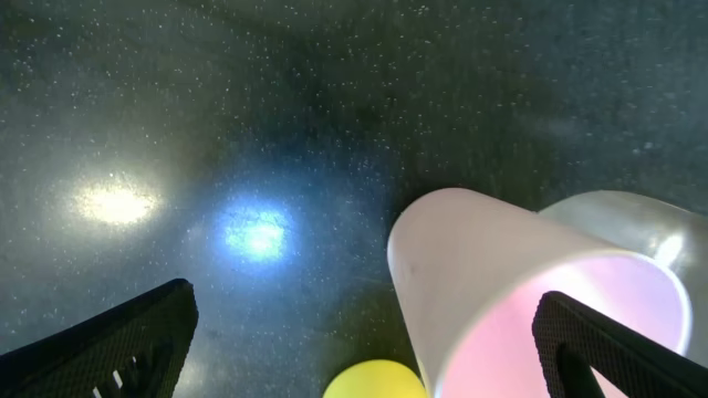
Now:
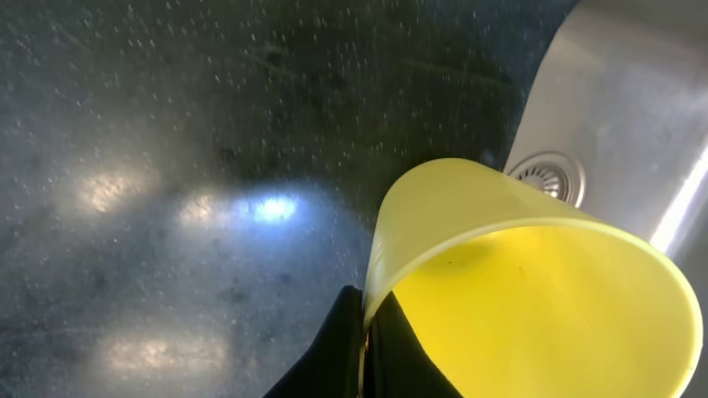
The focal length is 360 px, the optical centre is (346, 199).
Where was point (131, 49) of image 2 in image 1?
[141, 266]
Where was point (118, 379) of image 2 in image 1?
out of view
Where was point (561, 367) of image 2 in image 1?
out of view
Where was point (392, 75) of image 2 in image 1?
[349, 283]
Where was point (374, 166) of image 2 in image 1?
[328, 345]
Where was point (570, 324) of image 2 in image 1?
out of view
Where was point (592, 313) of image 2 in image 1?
out of view
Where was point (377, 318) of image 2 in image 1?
on the gripper
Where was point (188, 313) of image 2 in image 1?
out of view
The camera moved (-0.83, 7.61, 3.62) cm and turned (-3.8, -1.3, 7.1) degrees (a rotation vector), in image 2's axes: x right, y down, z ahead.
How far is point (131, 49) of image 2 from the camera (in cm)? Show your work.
Match in image 1: (141, 266)
Lens distortion: small
With the camera's turn undone = (141, 266) rotated by (3.8, 1.3, -7.1) degrees = (162, 265)
Shift in y = 265 - 49 = 216 px
Pixels from centre = 265 - 199 = 66 px
Depth = (focal length · move down - pixels from centre · move ahead) / shift = (360 · 7.61 - 66 · 3.62) / 216 = (2739.6 - 238.92) / 216 = 2500.68 / 216 = 11.6 cm
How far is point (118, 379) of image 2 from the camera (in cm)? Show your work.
Match in image 1: out of view, so can't triangulate
Depth ≈ 15.5 cm
